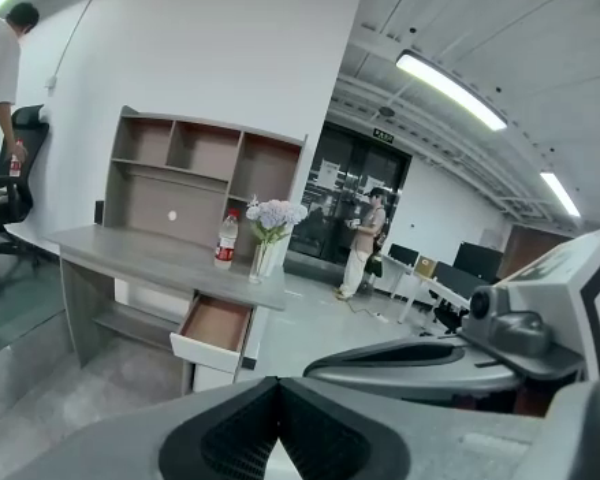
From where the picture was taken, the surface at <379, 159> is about 3.752 m away.
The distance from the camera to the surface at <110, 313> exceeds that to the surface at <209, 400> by 0.694 m.
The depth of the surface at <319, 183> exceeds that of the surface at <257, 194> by 2.789 m.
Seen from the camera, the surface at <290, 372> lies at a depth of 1.194 m.
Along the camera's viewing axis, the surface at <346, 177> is 3.759 m out.
